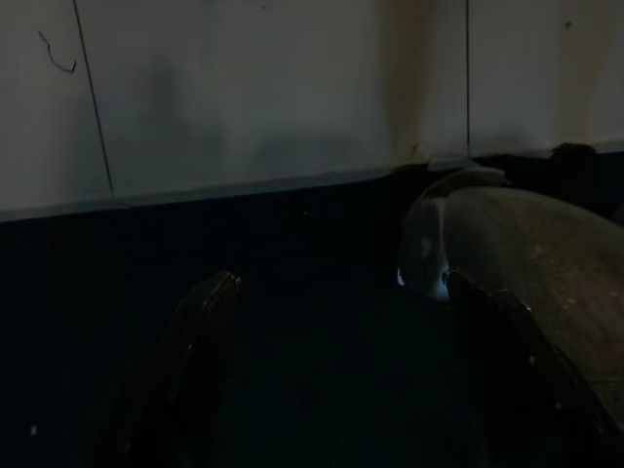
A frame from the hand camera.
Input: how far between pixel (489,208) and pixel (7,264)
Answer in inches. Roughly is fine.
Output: around 13 inches
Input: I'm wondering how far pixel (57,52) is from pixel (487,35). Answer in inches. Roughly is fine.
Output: around 12 inches
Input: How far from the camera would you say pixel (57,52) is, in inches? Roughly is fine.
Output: around 11 inches
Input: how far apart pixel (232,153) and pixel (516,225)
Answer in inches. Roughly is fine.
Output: around 8 inches
